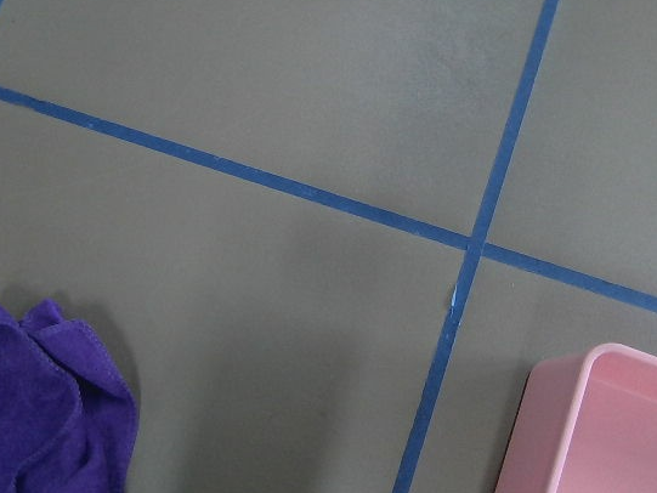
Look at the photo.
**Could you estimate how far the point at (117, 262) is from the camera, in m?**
0.390 m.

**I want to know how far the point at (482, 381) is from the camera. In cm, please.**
36.8 cm.

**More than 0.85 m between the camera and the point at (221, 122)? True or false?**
False.

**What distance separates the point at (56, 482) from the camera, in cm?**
34.8 cm.

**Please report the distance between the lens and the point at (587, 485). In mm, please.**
353 mm.

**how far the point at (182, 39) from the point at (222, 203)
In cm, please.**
13.1 cm.

